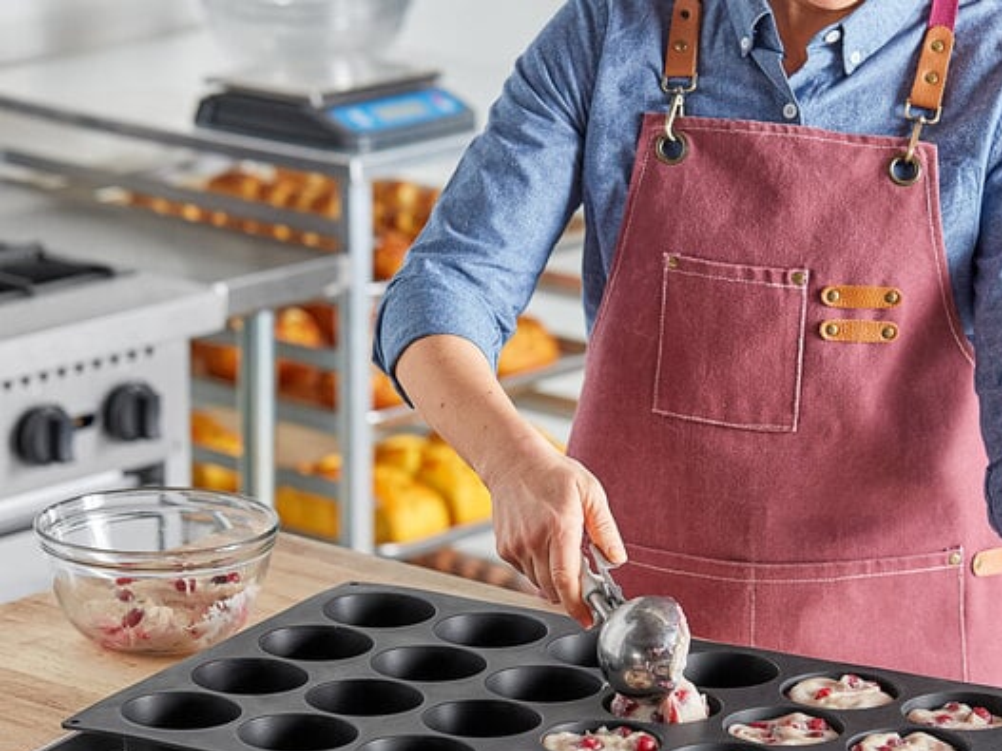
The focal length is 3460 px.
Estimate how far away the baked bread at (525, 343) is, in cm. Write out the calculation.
Opposite edges: (500, 354), (561, 353)
Physical size ≈ 10.1 cm
Size in pixels = √((561 − 500)² + (354 − 353)²) = 61 px
Depth = focal length × physical size ÷ size in pixels = 3460 × 10.1 ÷ 61 = 572.9 cm
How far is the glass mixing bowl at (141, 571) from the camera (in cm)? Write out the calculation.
Opposite edges: (35, 531), (278, 531)
Physical size ≈ 20.5 cm
Size in pixels = 278 − 35 = 243 px
Depth = focal length × physical size ÷ size in pixels = 3460 × 20.5 ÷ 243 = 291.9 cm
